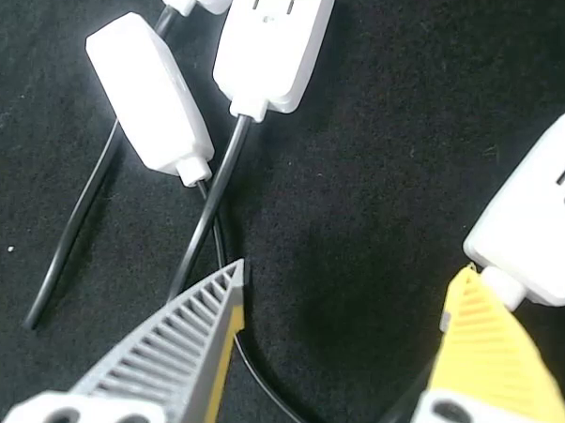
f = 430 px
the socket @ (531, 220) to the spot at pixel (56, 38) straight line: 19.2cm.
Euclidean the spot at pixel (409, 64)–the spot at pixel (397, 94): 1.1cm.
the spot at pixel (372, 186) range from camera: 14.5cm.
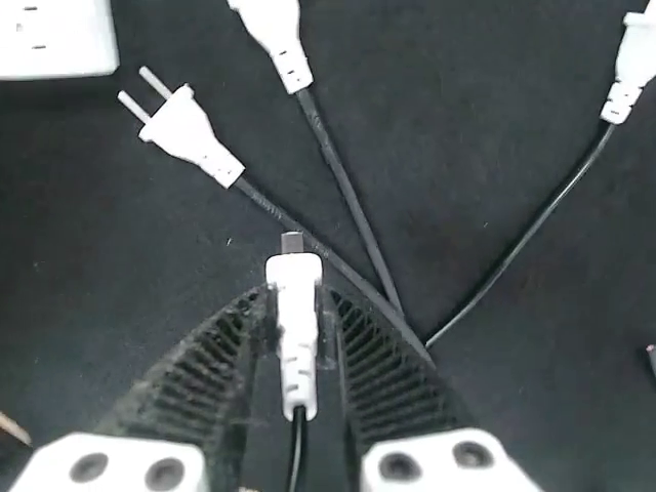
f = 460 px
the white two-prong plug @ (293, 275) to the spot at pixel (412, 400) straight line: 5.3cm.
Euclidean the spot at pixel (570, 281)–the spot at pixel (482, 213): 5.5cm.
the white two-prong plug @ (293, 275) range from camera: 13.1cm.
